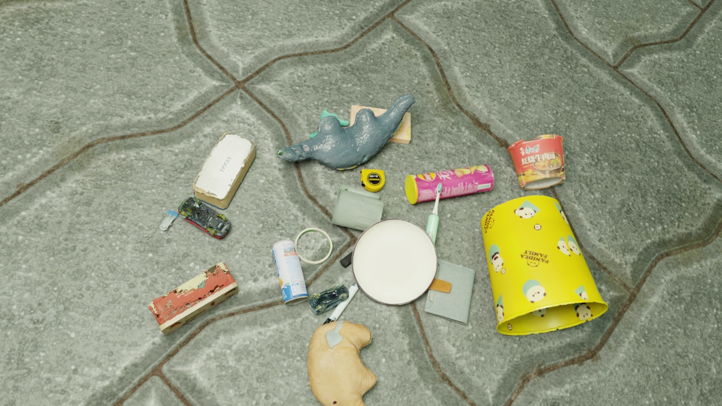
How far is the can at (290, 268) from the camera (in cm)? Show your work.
Opposite edges: (281, 240), (297, 302)
Actual size ≈ 13.9 cm
Size in the image = √((297 - 281)² + (302 - 240)²) = 64 px
Focal length ≈ 520 px
Depth = focal length · actual size / size in the image = 520 · 13.9 / 64 = 112.9 cm
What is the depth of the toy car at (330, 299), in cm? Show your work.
Opposite edges: (309, 306), (348, 290)
Actual size ≈ 9.0 cm
Size in the image = √((348 - 309)² + (306 - 290)²) = 42 px
Depth = focal length · actual size / size in the image = 520 · 9.0 / 42 = 111.4 cm
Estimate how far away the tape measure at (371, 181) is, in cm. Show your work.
Opposite edges: (360, 180), (385, 180)
Actual size ≈ 6.0 cm
Size in the image = 385 - 360 = 25 px
Depth = focal length · actual size / size in the image = 520 · 6.0 / 25 = 124.8 cm
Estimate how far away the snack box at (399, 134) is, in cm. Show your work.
Opposite edges: (349, 120), (411, 128)
Actual size ≈ 16.1 cm
Size in the image = √((411 - 349)² + (128 - 120)²) = 63 px
Depth = focal length · actual size / size in the image = 520 · 16.1 / 63 = 132.9 cm
